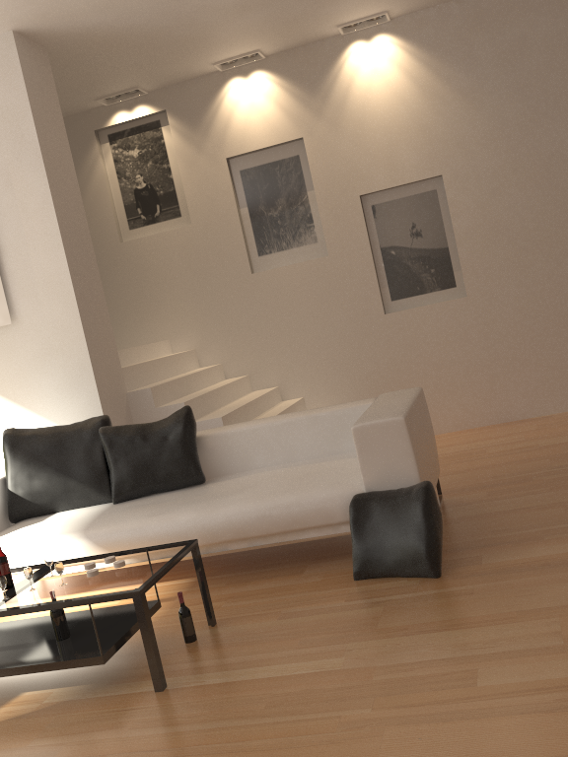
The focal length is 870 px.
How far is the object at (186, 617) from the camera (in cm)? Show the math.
Endpoints: (179, 591), (191, 642)
Physical span ~ 24.3 cm
Span in the image = sqrt((191 - 179)**2 + (642 - 591)**2) = 52 px
Depth = focal length * physical span / span in the image = 870 * 24.3 / 52 = 406.6 cm
